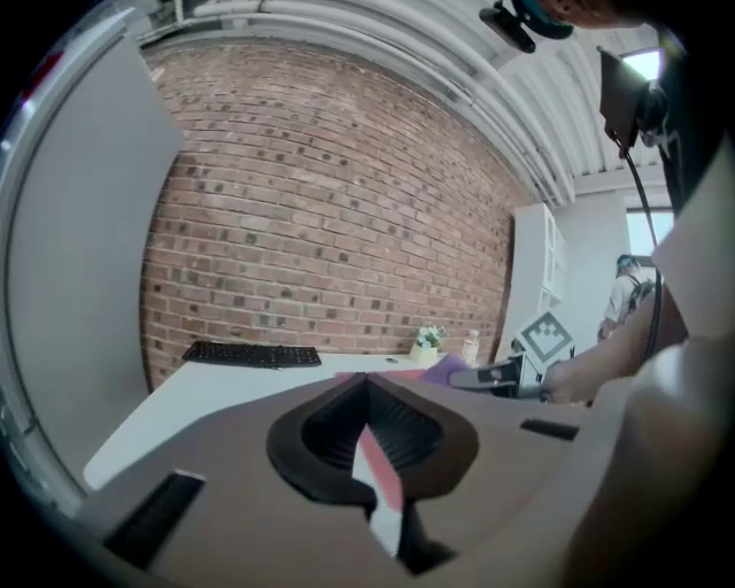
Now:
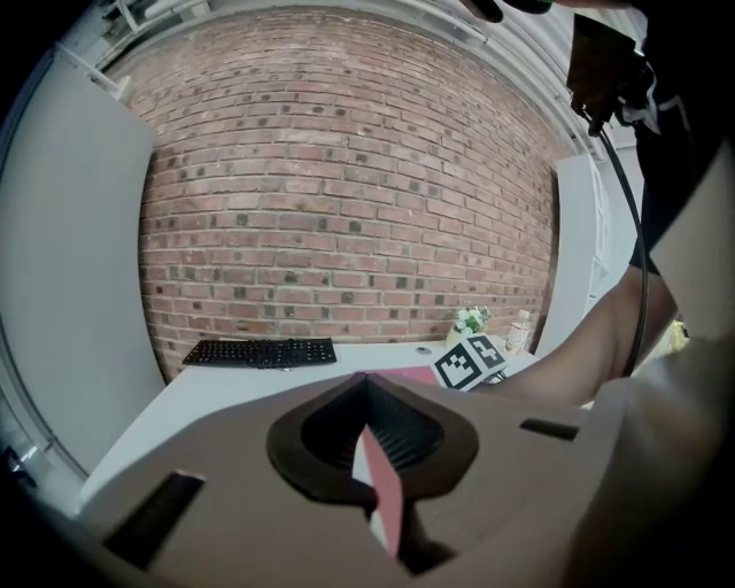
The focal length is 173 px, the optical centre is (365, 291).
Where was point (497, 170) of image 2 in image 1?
[461, 218]
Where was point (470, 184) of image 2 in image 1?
[436, 229]
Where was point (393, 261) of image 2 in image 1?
[370, 287]
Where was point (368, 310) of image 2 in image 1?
[347, 325]
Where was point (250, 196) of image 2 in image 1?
[261, 220]
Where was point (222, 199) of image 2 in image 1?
[235, 217]
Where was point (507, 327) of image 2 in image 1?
[462, 345]
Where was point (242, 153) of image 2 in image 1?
[259, 181]
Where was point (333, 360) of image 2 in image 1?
[319, 363]
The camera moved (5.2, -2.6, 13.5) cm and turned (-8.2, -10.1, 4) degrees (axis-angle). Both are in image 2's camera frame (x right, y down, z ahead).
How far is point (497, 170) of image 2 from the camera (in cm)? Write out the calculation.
In image 1: (461, 218)
Lens distortion: too large to triangulate
Estimated depth ≈ 61.4 cm
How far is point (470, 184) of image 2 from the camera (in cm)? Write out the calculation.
In image 1: (436, 229)
Lens distortion: too large to triangulate
Estimated depth ≈ 59.7 cm
